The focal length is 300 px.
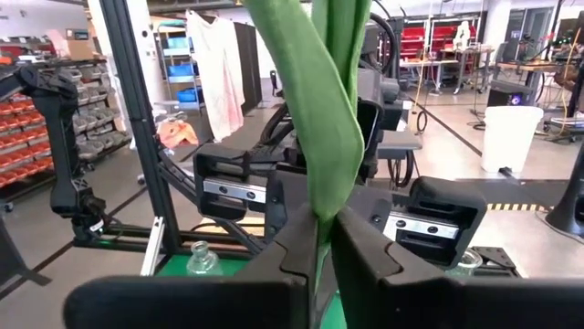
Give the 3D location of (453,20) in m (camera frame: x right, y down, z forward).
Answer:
(2.541, -2.363, 4.737)

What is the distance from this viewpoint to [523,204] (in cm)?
236.3

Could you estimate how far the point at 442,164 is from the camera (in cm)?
316.0

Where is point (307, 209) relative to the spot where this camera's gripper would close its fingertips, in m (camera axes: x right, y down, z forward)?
(-0.007, -0.004, -0.013)

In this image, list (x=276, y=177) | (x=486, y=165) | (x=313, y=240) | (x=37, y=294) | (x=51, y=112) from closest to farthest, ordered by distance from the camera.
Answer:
(x=313, y=240), (x=276, y=177), (x=51, y=112), (x=37, y=294), (x=486, y=165)

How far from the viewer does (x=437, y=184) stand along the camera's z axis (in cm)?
17.9

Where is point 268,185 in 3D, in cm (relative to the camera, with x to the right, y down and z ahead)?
(-1.6, 1.1, 17.7)

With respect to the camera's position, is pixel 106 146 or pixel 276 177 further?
pixel 106 146

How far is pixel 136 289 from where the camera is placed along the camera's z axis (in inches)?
1.37

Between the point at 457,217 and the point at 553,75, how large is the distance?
16.888 ft

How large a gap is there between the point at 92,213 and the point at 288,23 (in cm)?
84.7

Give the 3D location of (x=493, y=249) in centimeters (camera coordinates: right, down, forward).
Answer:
(42.2, 17.7, 62.7)

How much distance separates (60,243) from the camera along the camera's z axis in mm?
2156

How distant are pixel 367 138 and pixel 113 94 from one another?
4.460 m

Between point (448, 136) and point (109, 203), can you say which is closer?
point (109, 203)

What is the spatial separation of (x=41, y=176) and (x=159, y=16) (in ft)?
10.443

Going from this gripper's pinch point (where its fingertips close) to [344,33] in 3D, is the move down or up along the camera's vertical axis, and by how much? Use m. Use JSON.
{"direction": "up", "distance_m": 0.060}

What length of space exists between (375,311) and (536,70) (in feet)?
17.288

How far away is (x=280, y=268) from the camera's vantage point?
0.202 ft

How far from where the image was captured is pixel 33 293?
5.585ft

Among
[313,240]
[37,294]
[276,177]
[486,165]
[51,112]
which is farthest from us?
[486,165]

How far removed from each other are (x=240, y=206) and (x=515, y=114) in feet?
10.861

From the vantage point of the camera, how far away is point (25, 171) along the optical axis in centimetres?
294.3

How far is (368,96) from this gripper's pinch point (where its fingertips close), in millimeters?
89

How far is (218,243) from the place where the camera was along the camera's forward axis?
717mm

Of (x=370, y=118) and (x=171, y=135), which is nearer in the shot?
(x=370, y=118)

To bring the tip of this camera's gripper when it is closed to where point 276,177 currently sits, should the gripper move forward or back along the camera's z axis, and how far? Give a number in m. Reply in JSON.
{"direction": "forward", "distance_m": 0.065}
